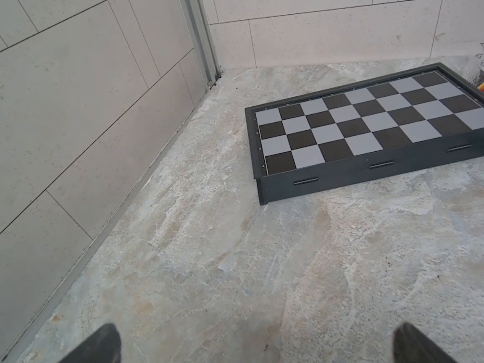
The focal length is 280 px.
Input: tool tip to the folded chessboard case at (376, 131), distance please
Output: I estimate 24.4 centimeters.
